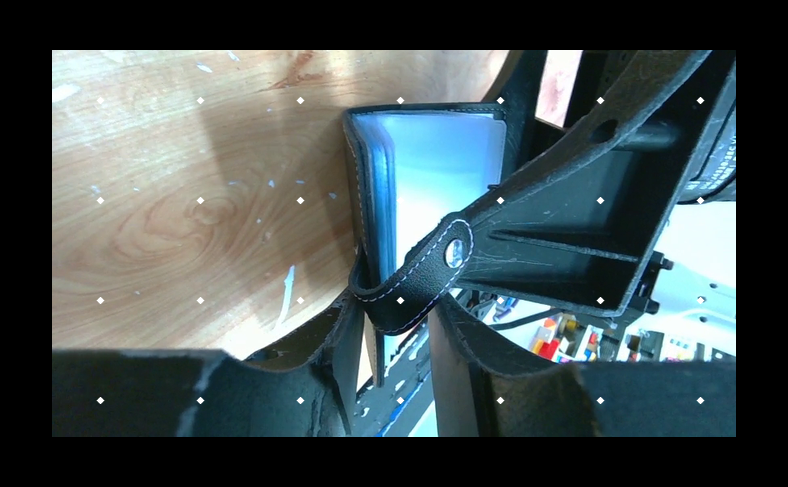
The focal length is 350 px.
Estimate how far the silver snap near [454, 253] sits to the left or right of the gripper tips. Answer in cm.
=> Approximately 2.0 cm to the right.
